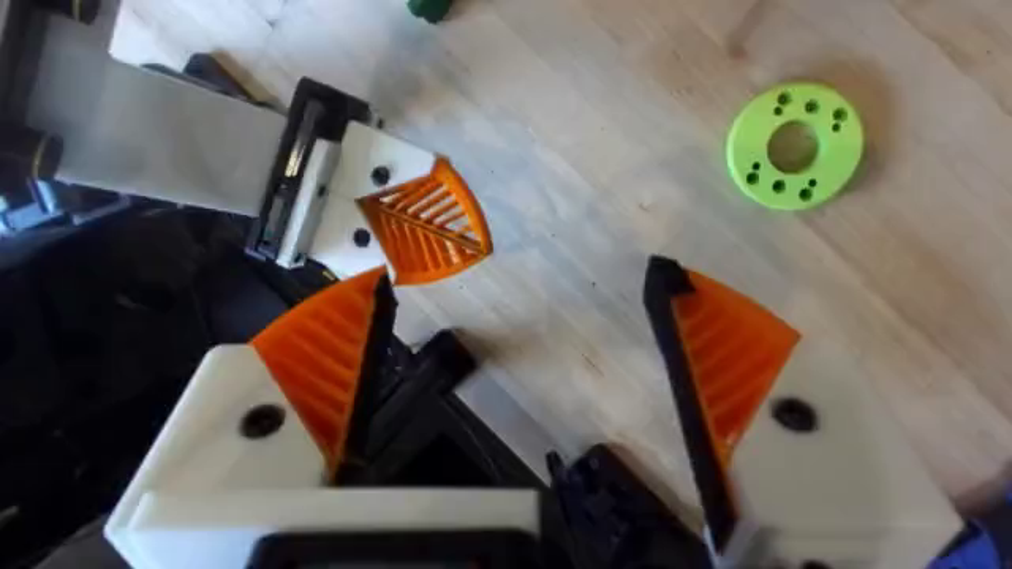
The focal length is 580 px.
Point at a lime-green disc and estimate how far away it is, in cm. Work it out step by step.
Position in the image: (810, 105)
Endpoints: (757, 201), (831, 91)
Apparent span = √((831 - 757)² + (201 - 91)²) = 133 px
Real span ≈ 9.0 cm
Distance from the camera = focal length × real span / apparent span = 580 × 9.0 / 133 = 39.2 cm
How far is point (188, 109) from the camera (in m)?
0.264
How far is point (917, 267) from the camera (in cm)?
42.4
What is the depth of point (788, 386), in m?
0.128
